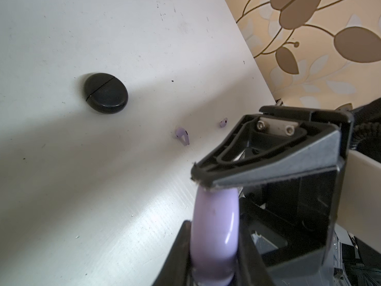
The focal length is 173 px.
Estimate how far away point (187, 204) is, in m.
0.268
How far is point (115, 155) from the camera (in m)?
0.217
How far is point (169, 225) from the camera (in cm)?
23.9
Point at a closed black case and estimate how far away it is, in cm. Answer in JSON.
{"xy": [105, 92], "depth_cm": 21.1}
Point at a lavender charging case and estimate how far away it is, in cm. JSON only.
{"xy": [214, 232], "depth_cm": 6.6}
